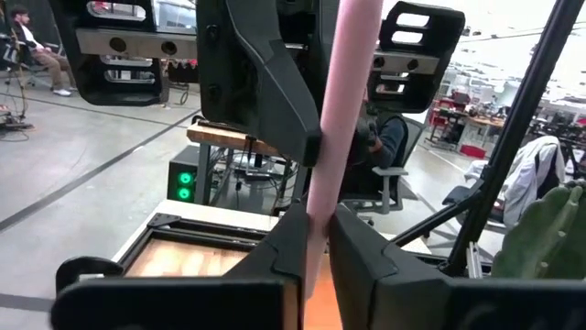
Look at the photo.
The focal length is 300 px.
Q: Is the surface at column 529, row 118 or is the surface at column 172, row 118 the farther one from the camera?
[1] the surface at column 172, row 118
[2] the surface at column 529, row 118
A: 1
Q: Of the surface at column 210, row 237 and the surface at column 499, row 213, is the latter farther from the camera?
[1] No
[2] Yes
A: 2
Q: How much more depth does the surface at column 231, row 238 have than the surface at column 102, row 20?
[1] 55.0 cm
[2] 80.9 cm
A: 1
Q: Along the viewing direction, how far away is the surface at column 247, row 247?
[1] 68.4 cm
[2] 35.4 cm
A: 1
